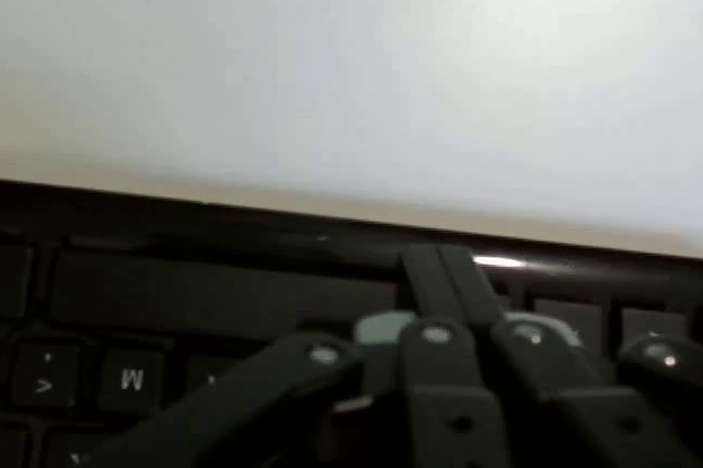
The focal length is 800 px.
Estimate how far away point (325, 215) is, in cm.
20.8
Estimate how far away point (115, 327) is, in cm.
18.3
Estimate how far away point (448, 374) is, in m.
0.116
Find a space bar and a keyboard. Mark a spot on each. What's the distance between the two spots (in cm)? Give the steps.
Space bar: pixel (223, 296), depth ≈ 18.9 cm
Keyboard: pixel (125, 219), depth ≈ 19.1 cm
Gap in the image plane ≈ 3.0 cm
Depth gap = 19.1 − 18.9 = 0.2 cm
Straight-line distance = √(gap in the image plane² + depth gap²) = √(3.0² + 0.2²) = 3.0 cm
